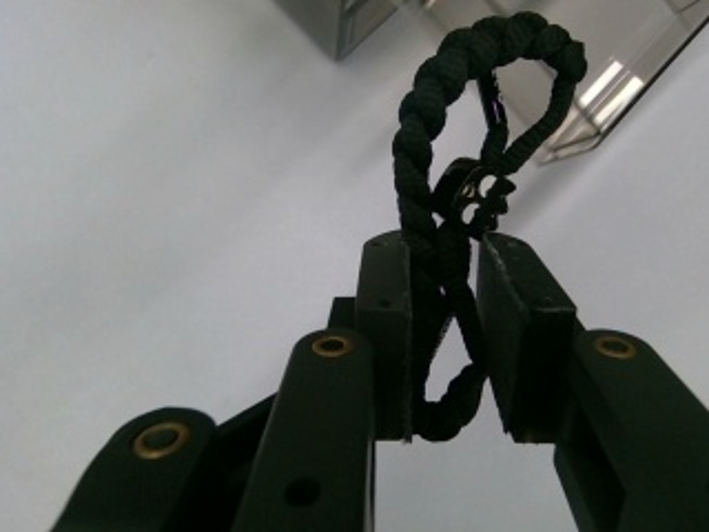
Please report the distance between the lens and pixel x=43, y=293.
A: 35.9 cm
B: 20.9 cm
-> B: 20.9 cm
How much is the distance from pixel x=249, y=160 to pixel x=43, y=293?
A: 16.0 cm
B: 10.1 cm
C: 6.3 cm
-> B: 10.1 cm
Depth to pixel x=56, y=382, please.
A: 11.5 cm
B: 3.5 cm
C: 6.4 cm
D: 20.9 cm
-> D: 20.9 cm
Find the depth of pixel x=577, y=211.
A: 22.5 cm
B: 41.2 cm
C: 75.3 cm
-> A: 22.5 cm
